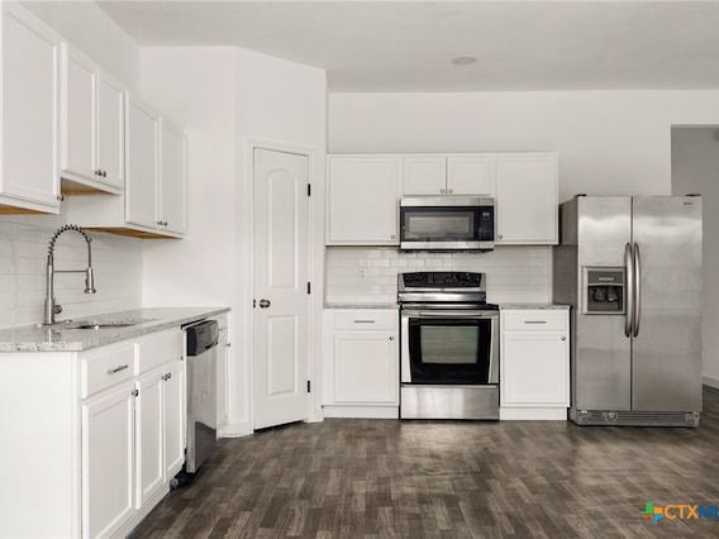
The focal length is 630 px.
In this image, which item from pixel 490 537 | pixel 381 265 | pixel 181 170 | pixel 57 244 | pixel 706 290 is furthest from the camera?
pixel 706 290

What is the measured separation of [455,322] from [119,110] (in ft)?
9.39

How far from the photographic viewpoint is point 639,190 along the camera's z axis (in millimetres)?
5639

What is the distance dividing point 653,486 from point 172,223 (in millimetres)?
3243

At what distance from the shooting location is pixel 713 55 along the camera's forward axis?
4.76 meters

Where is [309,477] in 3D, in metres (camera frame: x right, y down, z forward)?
(-0.28, 1.16, 3.54)

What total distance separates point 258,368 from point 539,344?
2.16 metres

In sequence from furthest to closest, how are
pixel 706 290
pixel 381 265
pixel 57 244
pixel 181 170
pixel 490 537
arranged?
pixel 706 290
pixel 381 265
pixel 181 170
pixel 57 244
pixel 490 537

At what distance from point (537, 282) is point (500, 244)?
1.97ft

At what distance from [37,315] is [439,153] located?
3.34 meters

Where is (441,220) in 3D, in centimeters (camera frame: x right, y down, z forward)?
(66, -39, 514)

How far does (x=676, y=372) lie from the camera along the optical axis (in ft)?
15.8

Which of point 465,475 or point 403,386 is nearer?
point 465,475

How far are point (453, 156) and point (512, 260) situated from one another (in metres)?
1.06

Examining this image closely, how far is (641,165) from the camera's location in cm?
564

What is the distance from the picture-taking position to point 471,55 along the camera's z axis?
472 centimetres

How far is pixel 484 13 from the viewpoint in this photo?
397cm

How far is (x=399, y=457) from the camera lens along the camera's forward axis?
3950mm

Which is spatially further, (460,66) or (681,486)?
(460,66)

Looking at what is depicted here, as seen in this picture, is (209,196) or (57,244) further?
(209,196)

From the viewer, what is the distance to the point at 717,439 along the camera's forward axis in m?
4.44

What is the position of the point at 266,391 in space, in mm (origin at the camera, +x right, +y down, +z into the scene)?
(-676, 888, 4594)

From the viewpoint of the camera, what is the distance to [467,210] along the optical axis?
511cm
